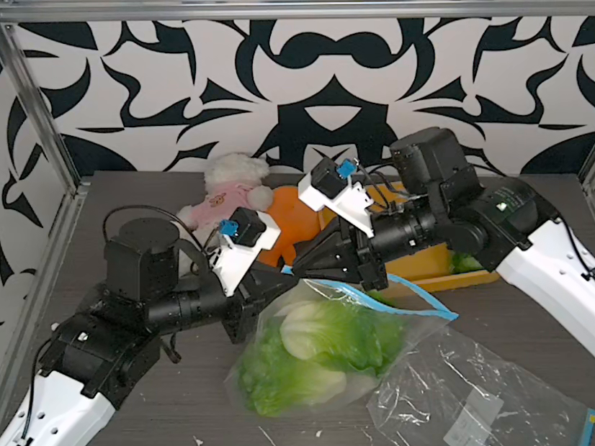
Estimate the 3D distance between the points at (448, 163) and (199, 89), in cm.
70.1
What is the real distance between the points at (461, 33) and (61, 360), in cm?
87.7
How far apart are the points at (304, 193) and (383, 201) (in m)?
0.08
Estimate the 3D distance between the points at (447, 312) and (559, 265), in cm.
25.2
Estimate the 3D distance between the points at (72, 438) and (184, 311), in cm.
16.0
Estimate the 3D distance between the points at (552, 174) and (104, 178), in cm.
104.1
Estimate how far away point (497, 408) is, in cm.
89.1
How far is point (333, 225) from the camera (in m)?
0.62
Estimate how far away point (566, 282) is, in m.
0.48
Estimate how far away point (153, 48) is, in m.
1.02
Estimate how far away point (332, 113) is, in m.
1.16
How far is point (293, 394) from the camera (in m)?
0.80
